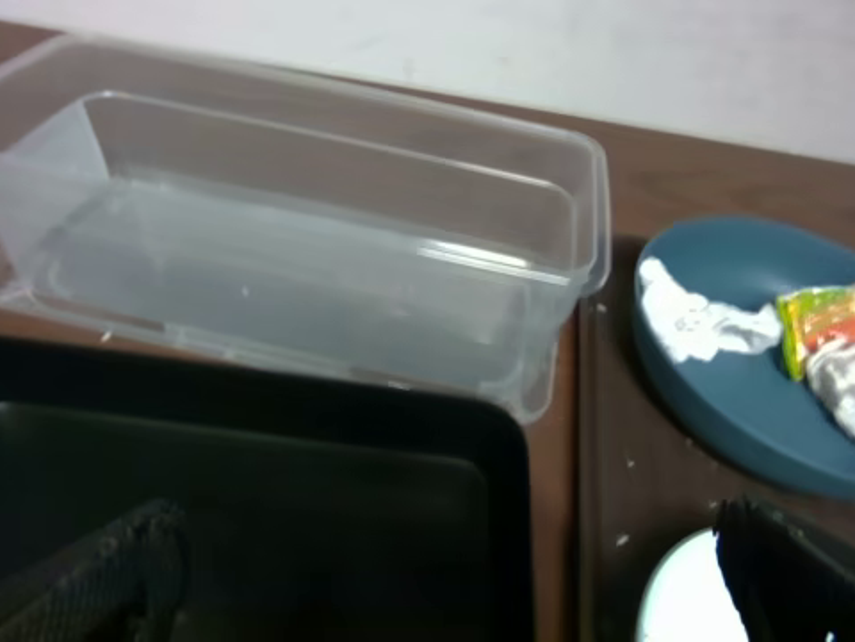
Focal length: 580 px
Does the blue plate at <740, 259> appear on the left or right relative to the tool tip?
Right, judging by the image.
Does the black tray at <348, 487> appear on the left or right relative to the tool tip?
Left, judging by the image.
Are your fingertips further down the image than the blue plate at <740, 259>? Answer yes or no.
Yes.
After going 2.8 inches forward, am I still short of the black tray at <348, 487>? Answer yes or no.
yes
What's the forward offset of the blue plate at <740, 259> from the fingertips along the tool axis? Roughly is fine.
The blue plate at <740, 259> is 31 centimeters ahead.
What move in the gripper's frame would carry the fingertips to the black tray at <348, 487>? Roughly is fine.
Using the gripper's own axes, the move from the fingertips to the black tray at <348, 487> is 5 centimeters to the left, 12 centimeters down and 14 centimeters forward.
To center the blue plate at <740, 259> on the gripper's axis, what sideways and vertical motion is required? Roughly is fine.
Shift 20 centimeters to the right and 7 centimeters down.
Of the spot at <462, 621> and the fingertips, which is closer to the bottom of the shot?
The spot at <462, 621> is nearer the bottom of the shot than the fingertips.
